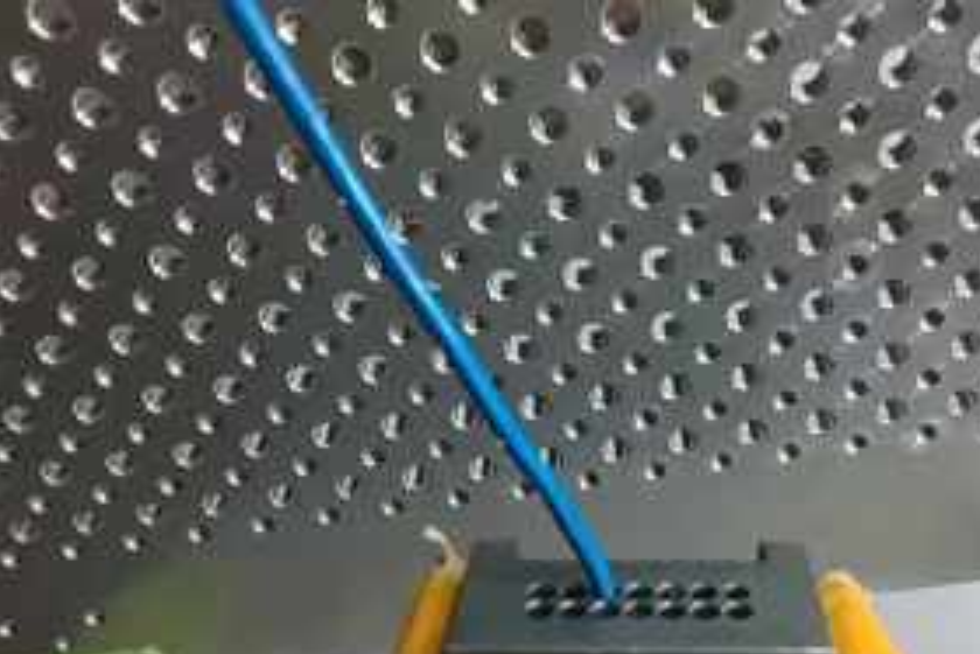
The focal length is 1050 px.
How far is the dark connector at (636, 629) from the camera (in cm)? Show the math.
Actual size ~ 4.0 cm
Edge pixels: (449, 629), (827, 629)
Size in pixels = 827 - 449 = 378 px
Distance = focal length * actual size / size in pixels = 1050 * 4.0 / 378 = 11.1 cm
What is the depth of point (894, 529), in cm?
33.3
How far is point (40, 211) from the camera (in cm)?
25.3
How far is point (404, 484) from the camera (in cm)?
31.3
